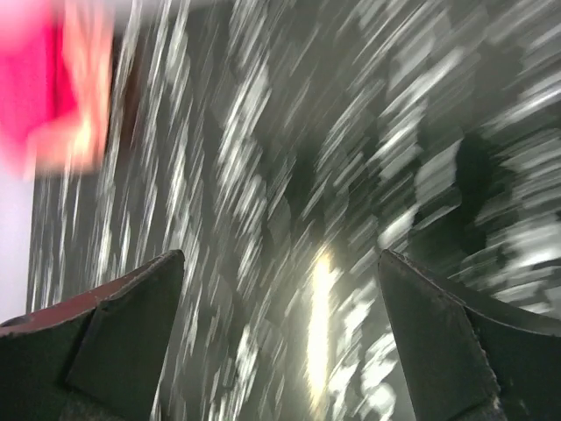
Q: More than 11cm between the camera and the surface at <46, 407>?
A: no
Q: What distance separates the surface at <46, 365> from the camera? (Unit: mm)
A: 64mm from the camera.
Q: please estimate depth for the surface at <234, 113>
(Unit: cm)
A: Roughly 49.0cm.
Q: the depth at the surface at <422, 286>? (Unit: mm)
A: Looks like 104mm.
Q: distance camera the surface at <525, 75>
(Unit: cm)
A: The depth is 33.4cm.
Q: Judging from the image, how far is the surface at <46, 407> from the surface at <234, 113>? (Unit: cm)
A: roughly 46.1cm
